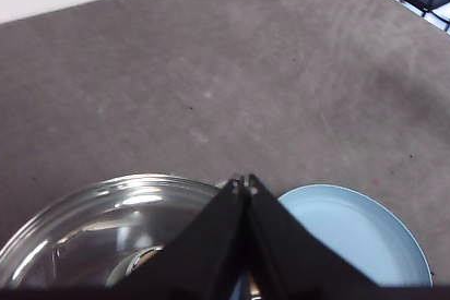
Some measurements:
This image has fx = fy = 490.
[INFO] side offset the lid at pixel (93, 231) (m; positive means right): -0.123
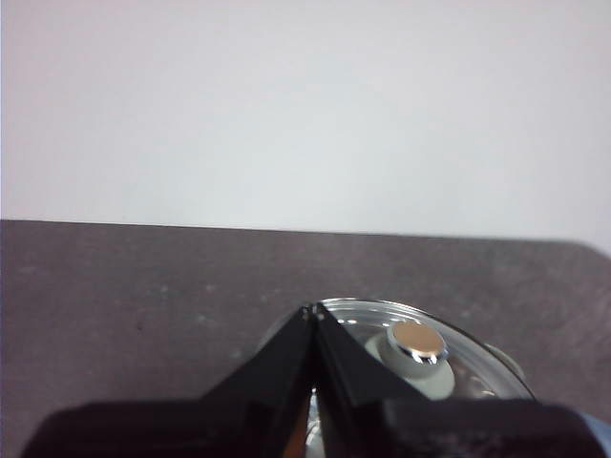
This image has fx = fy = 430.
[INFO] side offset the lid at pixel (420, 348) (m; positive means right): +0.077
